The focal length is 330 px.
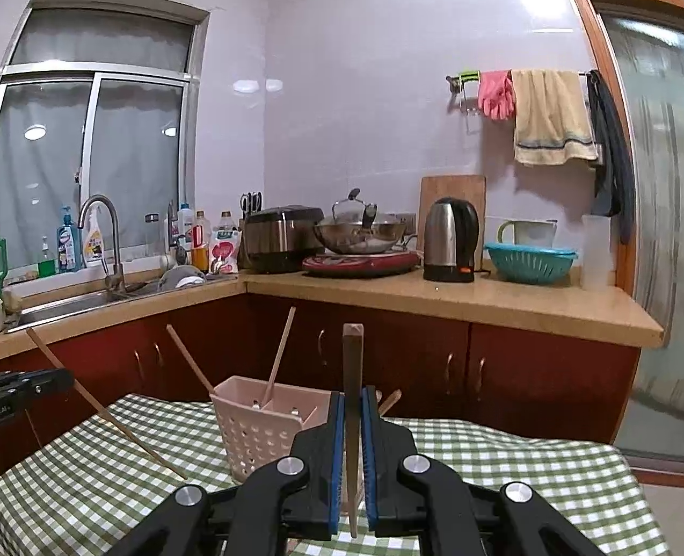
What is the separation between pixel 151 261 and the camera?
1.294 m

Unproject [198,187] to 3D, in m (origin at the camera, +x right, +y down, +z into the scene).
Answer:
(-0.706, -0.462, 1.486)

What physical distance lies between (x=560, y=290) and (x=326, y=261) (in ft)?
2.243

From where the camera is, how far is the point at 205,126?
4.827 ft

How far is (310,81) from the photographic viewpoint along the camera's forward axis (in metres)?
1.517

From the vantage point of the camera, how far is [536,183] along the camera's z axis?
3.215 feet

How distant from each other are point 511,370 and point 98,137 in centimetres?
188.2

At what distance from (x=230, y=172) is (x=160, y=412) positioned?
4.482 ft

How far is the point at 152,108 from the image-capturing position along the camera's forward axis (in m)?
1.411

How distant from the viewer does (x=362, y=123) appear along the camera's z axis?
1.374 metres

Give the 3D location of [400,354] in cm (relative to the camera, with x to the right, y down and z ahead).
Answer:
(13.7, 17.7, 75.0)

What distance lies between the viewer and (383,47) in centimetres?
124.4

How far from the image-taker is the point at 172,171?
1.544 m

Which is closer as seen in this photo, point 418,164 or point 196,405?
point 196,405

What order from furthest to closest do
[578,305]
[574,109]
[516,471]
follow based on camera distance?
[574,109], [578,305], [516,471]

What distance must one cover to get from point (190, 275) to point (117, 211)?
699mm

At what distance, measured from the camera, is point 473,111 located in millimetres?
1076

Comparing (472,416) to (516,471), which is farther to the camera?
(472,416)

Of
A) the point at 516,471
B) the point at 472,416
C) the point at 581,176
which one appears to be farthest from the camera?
the point at 581,176

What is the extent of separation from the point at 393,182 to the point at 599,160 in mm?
818

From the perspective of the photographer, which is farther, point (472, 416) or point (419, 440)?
point (472, 416)

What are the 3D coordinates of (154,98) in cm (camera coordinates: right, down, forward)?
(-102.3, -102.9, 140.8)

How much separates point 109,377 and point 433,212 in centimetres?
99.4
